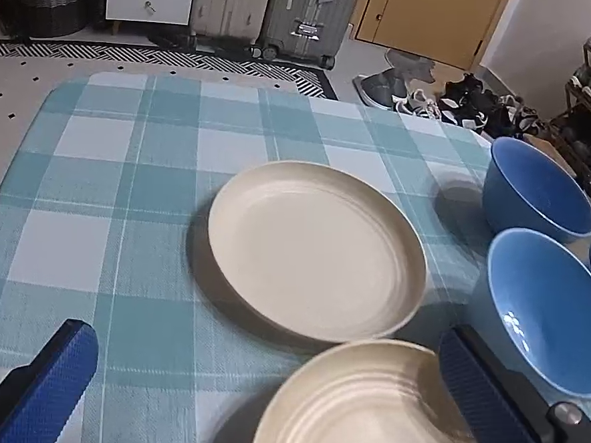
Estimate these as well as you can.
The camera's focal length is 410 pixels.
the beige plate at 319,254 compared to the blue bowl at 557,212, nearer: The beige plate
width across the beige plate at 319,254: 19.4 centimeters
